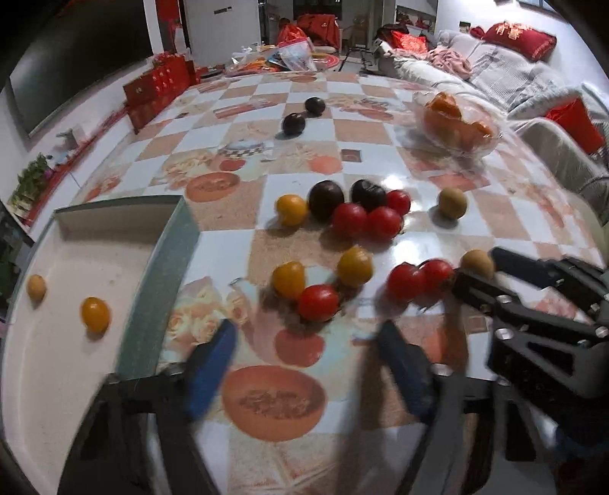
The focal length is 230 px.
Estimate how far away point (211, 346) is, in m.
0.088
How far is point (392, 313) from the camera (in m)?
0.127
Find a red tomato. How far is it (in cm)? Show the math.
Pixel: (317, 302)
Edge pixels: (297, 303), (340, 303)
Span in pixels = 340 − 297 = 43 px
Physical span ≈ 2.2 cm
Distance from the camera = focal length × physical span / span in pixels = 230 × 2.2 / 43 = 11.8 cm
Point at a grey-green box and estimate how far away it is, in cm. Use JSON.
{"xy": [160, 281], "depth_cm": 11.0}
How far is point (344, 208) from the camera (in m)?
0.143
